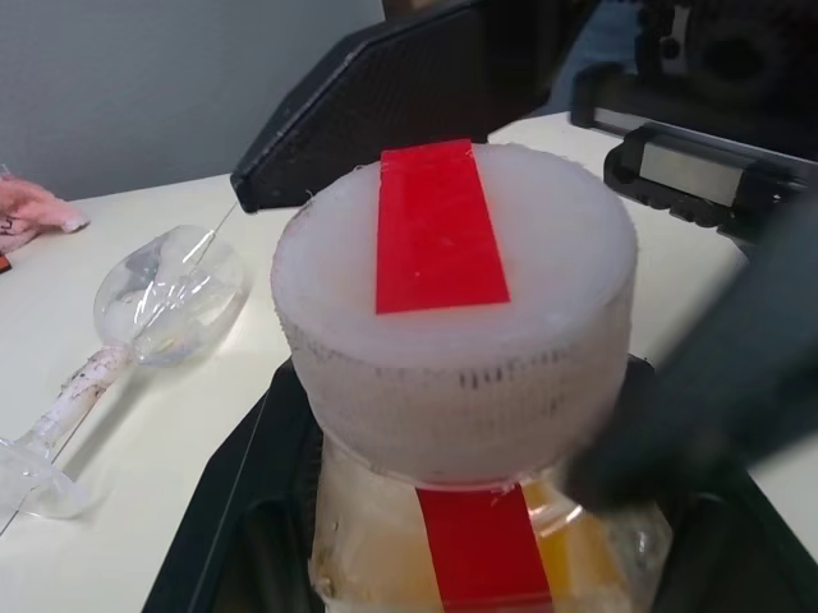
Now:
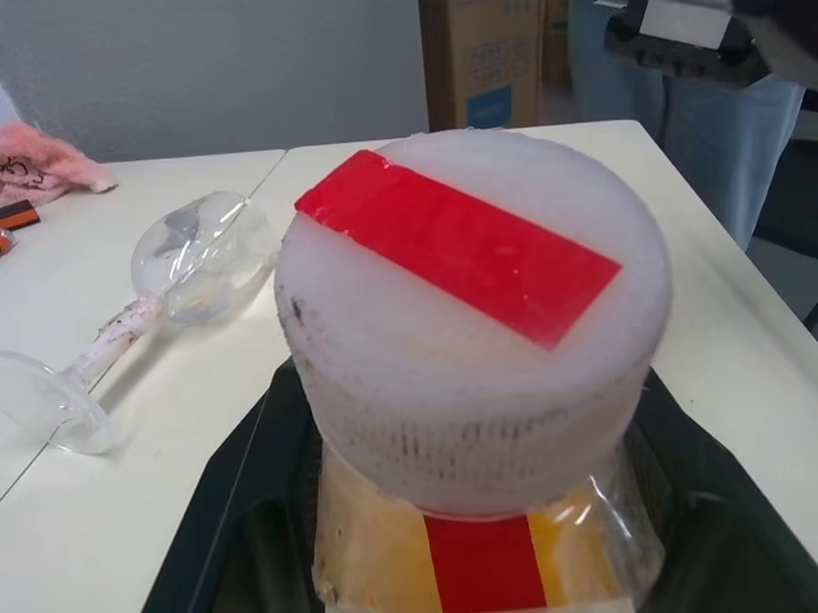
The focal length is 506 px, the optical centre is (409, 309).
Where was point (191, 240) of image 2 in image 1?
[153, 281]
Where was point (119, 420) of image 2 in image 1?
[91, 479]
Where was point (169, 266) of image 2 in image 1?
[133, 310]
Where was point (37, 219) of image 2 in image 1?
[9, 265]
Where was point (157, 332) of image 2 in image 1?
[129, 379]
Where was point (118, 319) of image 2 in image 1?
[81, 373]
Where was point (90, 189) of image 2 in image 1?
[61, 230]
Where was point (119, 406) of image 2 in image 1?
[92, 462]
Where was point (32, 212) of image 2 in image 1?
[4, 259]
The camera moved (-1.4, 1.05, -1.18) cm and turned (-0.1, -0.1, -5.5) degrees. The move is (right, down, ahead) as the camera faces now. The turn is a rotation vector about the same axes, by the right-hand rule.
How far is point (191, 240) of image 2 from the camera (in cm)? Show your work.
Match in image 1: (153, 281)
Lens distortion: small
Corrected for the turn = (153, 281) rotated by (0.1, 0.1, 5.5) degrees = (158, 256)
Parallax in x = 158 − 191 = -33 px
Pixels from centre = 158 − 409 = -251 px
Depth = (focal length × move right − pixels from centre × move ahead) ÷ parallax = (506 × (-1.4) − (-251) × (-1.18)) ÷ (-33) = (-708.4 − 296.18) ÷ (-33) = -1004.58 ÷ (-33) = 30.4 cm
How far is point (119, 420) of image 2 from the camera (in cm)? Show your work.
Match in image 1: (91, 479)
Lens distortion: small
Corrected for the turn = (91, 479) rotated by (0.1, 0.1, 5.5) degrees = (78, 447)
Parallax in x = 78 − 119 = -41 px
Pixels from centre = 78 − 409 = -331 px
Depth = (focal length × move right − pixels from centre × move ahead) ÷ parallax = (506 × (-1.4) − (-331) × (-1.18)) ÷ (-41) = (-708.4 − 390.58) ÷ (-41) = -1098.98 ÷ (-41) = 26.8 cm
